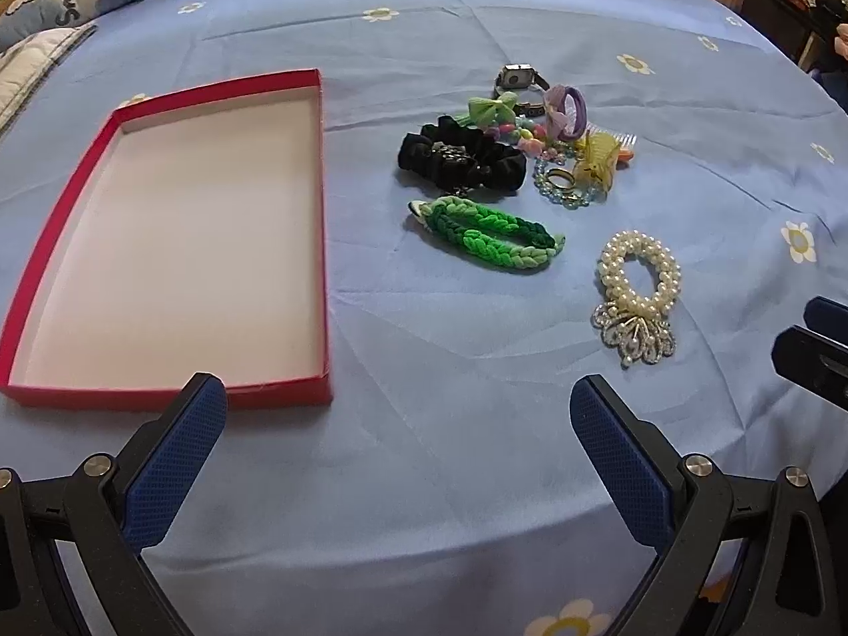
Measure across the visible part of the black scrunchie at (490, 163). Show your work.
Real size: about 8.1 cm
Edge pixels: (409, 133), (517, 189)
Size in pixels = sqrt((517 - 409)^2 + (189 - 133)^2) = 122 px
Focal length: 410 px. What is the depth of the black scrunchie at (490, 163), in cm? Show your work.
Depth = focal length * real size / size in pixels = 410 * 8.1 / 122 = 27.2 cm
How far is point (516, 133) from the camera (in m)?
0.296
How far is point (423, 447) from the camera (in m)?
0.164
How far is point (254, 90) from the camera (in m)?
0.333
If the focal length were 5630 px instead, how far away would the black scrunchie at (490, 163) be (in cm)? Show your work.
Depth = focal length * real size / size in pixels = 5630 * 8.1 / 122 = 373.8 cm
